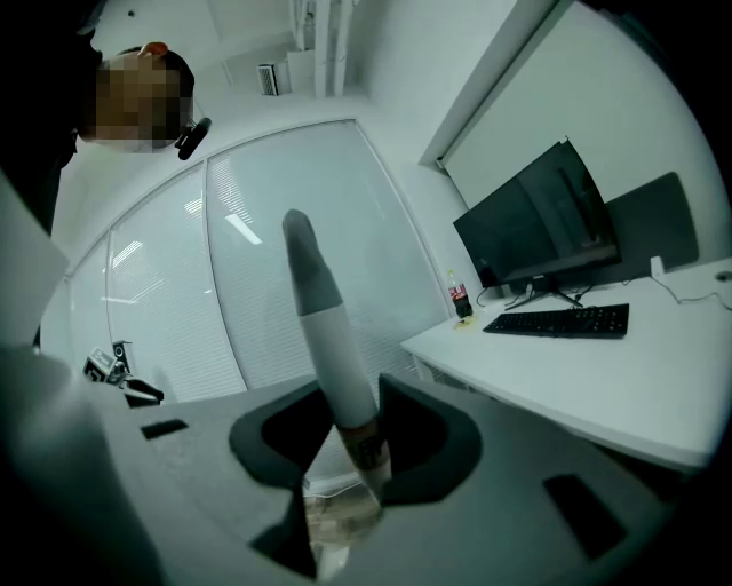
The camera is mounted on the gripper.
camera to the spot at (498, 163) distance pls

626 mm.

camera to the spot at (421, 235) distance pls

940 mm.

camera to the spot at (506, 239) distance pls

545 mm.

camera to the spot at (467, 379) distance pls

369 mm.

